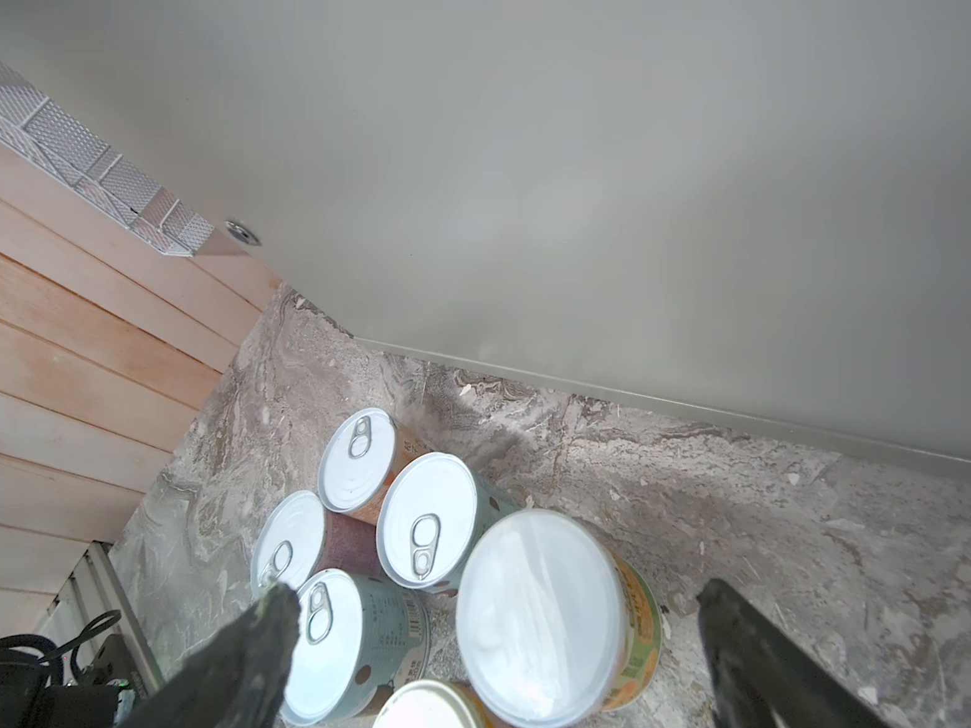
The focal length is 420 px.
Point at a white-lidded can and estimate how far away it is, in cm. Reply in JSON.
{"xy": [441, 507], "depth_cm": 25.1}
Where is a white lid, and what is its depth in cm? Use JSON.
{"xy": [541, 639], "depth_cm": 16.5}
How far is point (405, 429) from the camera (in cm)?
31.6
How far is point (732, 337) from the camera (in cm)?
17.5
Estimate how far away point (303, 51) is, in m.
0.14
